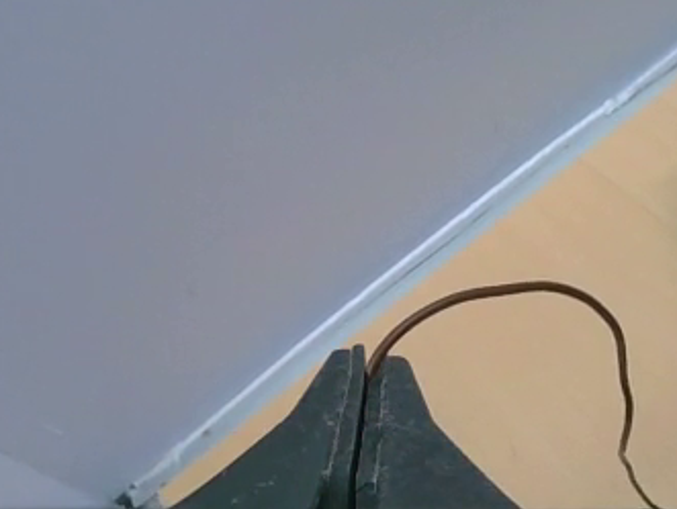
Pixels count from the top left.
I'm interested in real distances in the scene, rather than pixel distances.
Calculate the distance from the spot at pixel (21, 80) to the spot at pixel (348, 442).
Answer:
Roughly 19.9 inches in a straight line.
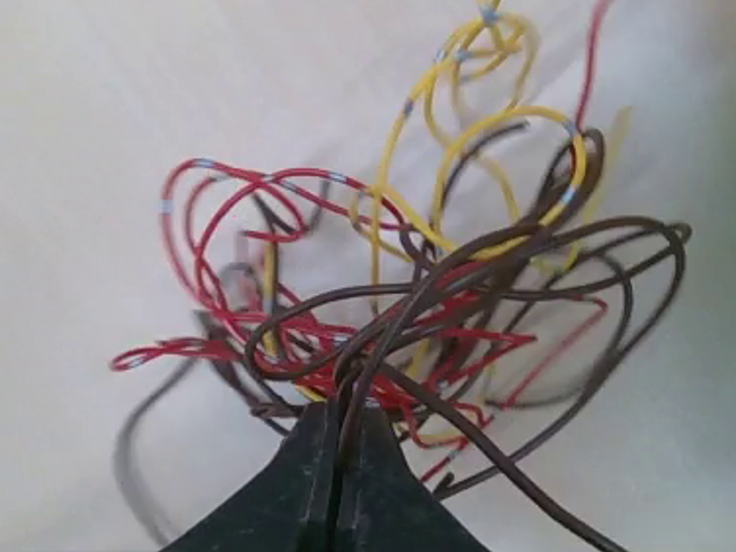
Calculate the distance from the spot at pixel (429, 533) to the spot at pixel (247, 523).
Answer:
Roughly 0.8 inches in a straight line.
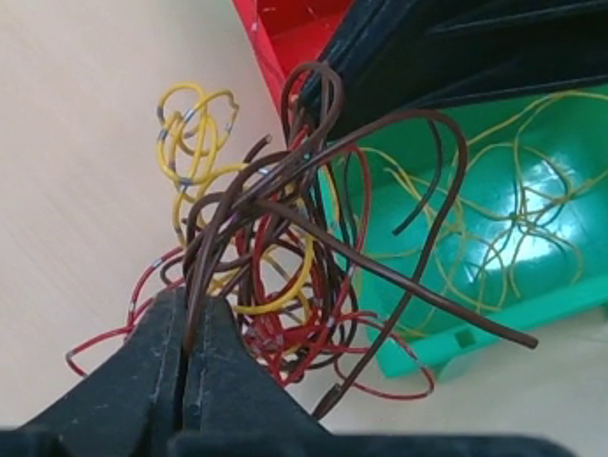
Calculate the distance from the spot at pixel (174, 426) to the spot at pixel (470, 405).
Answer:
Roughly 11.4 inches in a straight line.
